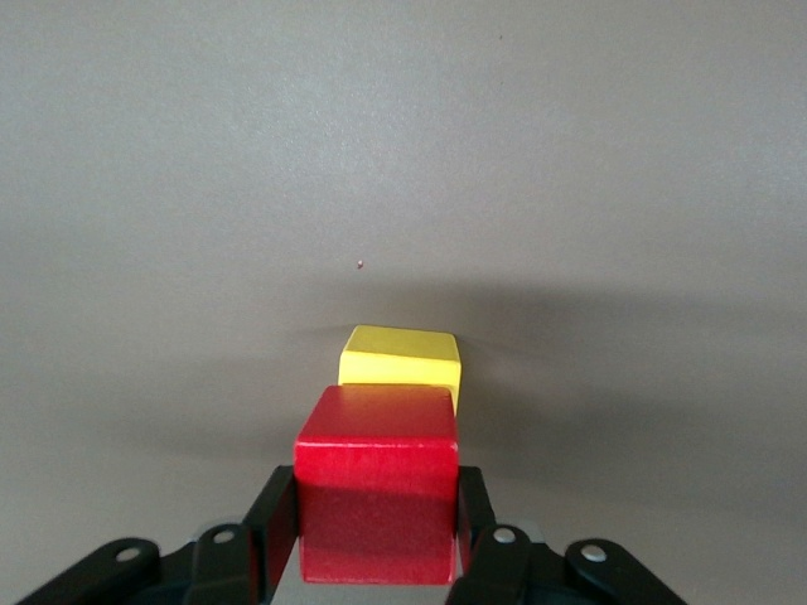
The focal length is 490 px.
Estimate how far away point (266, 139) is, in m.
0.226
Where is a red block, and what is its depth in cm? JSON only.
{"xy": [377, 487], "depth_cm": 14.5}
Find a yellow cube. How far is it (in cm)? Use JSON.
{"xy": [401, 363], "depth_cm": 20.1}
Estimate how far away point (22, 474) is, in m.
0.263
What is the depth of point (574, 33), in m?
0.215
